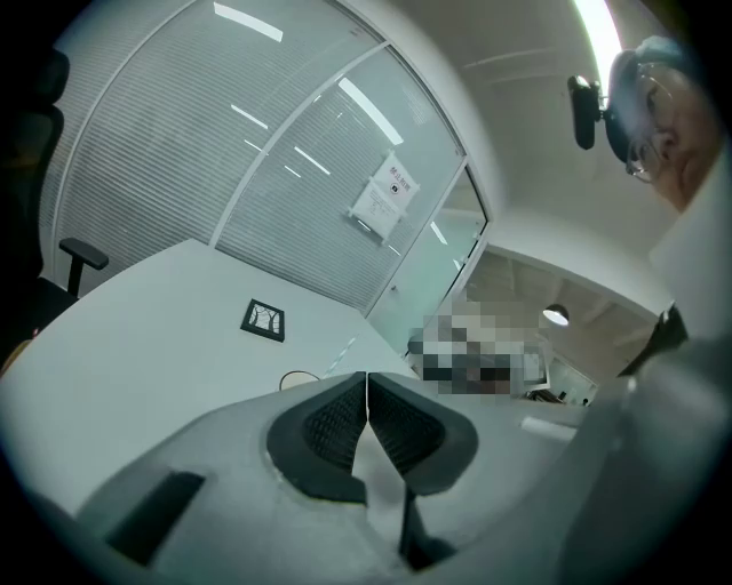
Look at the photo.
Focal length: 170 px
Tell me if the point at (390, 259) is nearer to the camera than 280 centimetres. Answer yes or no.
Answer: yes
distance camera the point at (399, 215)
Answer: around 112.5 centimetres
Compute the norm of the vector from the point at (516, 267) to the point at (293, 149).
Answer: around 483.8 centimetres
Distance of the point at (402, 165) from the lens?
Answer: around 97.1 centimetres
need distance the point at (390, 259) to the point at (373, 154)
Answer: around 71.5 centimetres
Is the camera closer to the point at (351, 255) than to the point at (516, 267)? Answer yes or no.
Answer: yes
